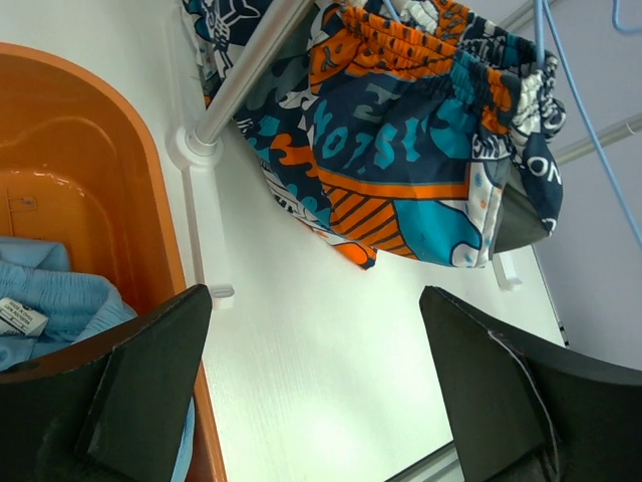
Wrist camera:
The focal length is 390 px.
**Question:** Please report the left/right offset of the orange basket at (83, 186) from the gripper. In cm, please. A rough figure will do. Reply in plain English.
**Answer:** The lateral shift required before the jaws line up with the orange basket at (83, 186) is 22 centimeters to the left.

**Question:** Along the approach vector, what's the offset from the TCP to the orange basket at (83, 186)? In cm, please. A rough figure will do. Reply in plain English.
**Answer:** The orange basket at (83, 186) lies ahead of the gripper tips, along the gripper axis, by 19 centimeters.

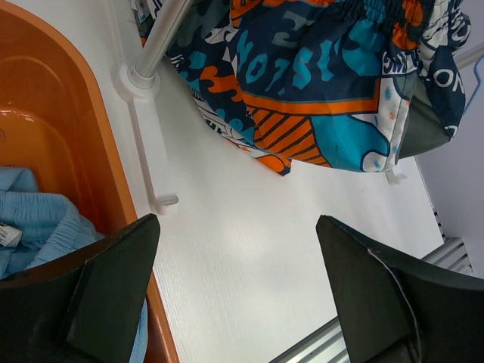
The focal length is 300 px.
**Question:** Please report the left/right offset of the orange basket at (56, 134) from the gripper. In cm, please. A rough figure will do. Reply in plain English.
**Answer:** The lateral shift required before the jaws line up with the orange basket at (56, 134) is 21 centimeters to the left.

**Question:** Along the approach vector, what's the offset from the TCP to the orange basket at (56, 134)? In cm, please. A rough figure will do. Reply in plain English.
**Answer:** The orange basket at (56, 134) lies ahead of the gripper tips, along the gripper axis, by 17 centimeters.

